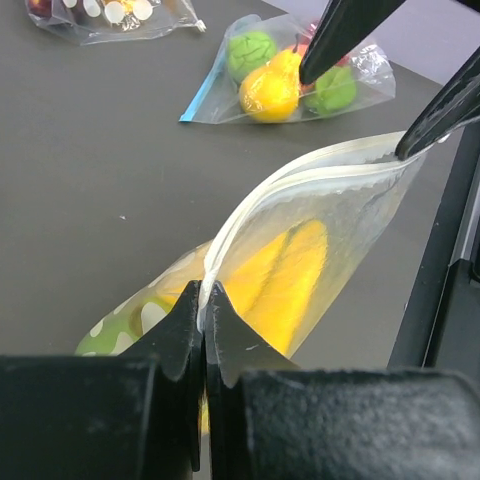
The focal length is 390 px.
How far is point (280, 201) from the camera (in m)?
0.15
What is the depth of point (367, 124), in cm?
55.0
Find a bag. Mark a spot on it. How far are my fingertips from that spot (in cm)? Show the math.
Where the fingertips would meet: pixel (204, 291), depth ~ 14.9 cm
Bag: pixel (84, 22), depth ~ 54.2 cm
Ahead = object depth - fingertip depth = 54.2 - 14.9 = 39.3 cm
Right of the fingertips ~ -16.6 cm
Down from the fingertips ~ -32.4 cm
Straight-line distance = sqrt(ahead**2 + right**2 + down**2) = sqrt(39.3**2 + (-16.6)**2 + (-32.4)**2) = 53.6 cm
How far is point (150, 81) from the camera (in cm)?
53.0
